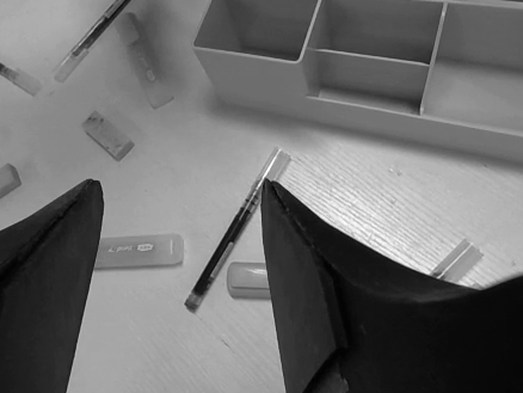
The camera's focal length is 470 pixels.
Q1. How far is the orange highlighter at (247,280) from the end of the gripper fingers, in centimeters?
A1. 20.6 centimeters

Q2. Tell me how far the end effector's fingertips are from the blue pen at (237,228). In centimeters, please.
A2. 22.1 centimeters

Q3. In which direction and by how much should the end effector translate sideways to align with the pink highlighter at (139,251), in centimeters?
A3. 4.3 centimeters left

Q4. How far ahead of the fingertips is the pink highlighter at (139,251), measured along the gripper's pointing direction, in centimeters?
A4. 8.3 centimeters

